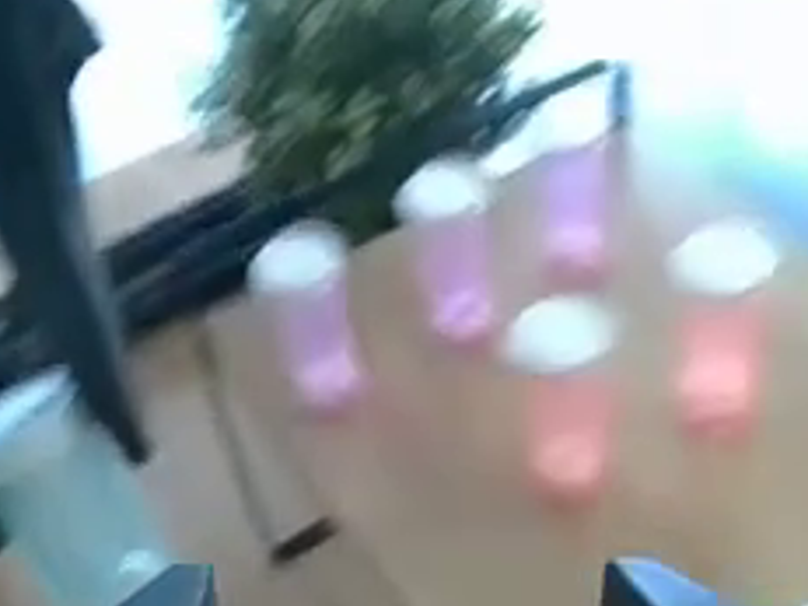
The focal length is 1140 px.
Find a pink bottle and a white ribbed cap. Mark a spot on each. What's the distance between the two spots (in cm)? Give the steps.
Pink bottle: at (442, 204), depth ~ 36.4 cm
White ribbed cap: at (557, 338), depth ~ 30.9 cm
Difference in the image plane ~ 5.3 cm
Depth difference = 36.4 - 30.9 = 5.5 cm
Straight-line distance = sqrt(difference in the image plane**2 + depth difference**2) = sqrt(5.3**2 + 5.5**2) = 7.6 cm
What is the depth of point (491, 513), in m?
0.35
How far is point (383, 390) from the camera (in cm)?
39.4
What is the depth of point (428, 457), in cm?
37.0
